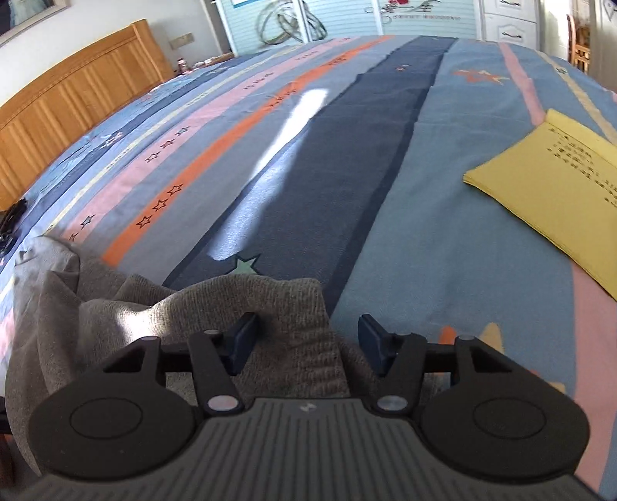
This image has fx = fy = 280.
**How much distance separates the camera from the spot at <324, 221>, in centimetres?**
25.2 centimetres from the camera.

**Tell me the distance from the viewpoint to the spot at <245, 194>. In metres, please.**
It's about 0.311 metres away.

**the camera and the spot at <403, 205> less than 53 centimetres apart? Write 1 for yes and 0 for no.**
1

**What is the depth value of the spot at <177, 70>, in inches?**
That's 63.2 inches.

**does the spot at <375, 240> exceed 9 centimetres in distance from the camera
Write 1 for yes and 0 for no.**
1

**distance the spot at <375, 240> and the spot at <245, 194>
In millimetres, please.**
Roughly 161 millimetres in a straight line.

